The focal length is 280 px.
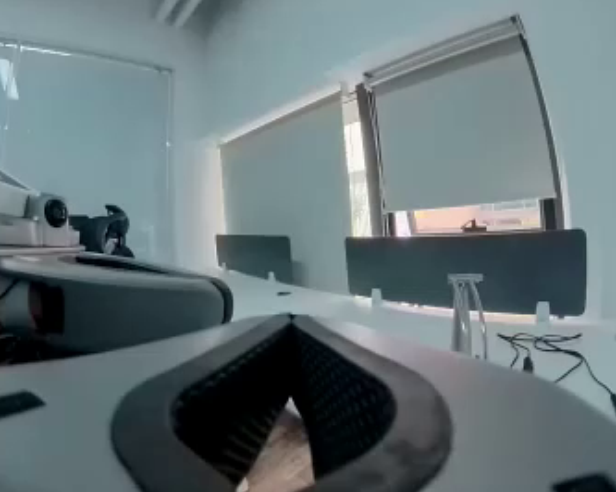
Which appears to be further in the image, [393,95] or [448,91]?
[393,95]

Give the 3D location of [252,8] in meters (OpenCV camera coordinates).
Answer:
(-0.380, -1.601, 1.452)

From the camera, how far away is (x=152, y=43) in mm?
1653

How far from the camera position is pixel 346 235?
137.0cm

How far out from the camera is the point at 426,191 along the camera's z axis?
1.132 m

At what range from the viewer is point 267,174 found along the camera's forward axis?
5.705 feet

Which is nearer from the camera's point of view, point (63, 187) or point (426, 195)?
point (426, 195)

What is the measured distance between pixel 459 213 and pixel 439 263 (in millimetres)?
574

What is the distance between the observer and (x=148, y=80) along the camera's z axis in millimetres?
1698

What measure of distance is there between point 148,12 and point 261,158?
1.626 metres

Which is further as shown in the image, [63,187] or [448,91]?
[63,187]

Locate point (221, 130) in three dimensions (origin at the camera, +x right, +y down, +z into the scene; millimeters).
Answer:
(-636, -822, 1849)

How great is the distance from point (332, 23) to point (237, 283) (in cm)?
143.9

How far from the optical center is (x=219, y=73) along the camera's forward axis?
1803 mm

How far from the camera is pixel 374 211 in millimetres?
1318

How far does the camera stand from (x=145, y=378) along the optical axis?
0.070m

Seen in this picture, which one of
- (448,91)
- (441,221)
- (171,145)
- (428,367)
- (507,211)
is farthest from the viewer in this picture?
(171,145)

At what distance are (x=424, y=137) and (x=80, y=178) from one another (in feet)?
6.692

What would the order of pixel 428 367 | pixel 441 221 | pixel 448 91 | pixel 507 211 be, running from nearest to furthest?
pixel 428 367 < pixel 448 91 < pixel 507 211 < pixel 441 221

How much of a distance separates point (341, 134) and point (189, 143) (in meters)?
1.328

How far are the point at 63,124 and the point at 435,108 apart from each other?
2.189 meters

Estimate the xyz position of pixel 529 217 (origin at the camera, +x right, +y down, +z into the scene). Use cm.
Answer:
(97.1, -8.3, 105.1)

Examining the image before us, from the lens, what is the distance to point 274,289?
55.18 inches
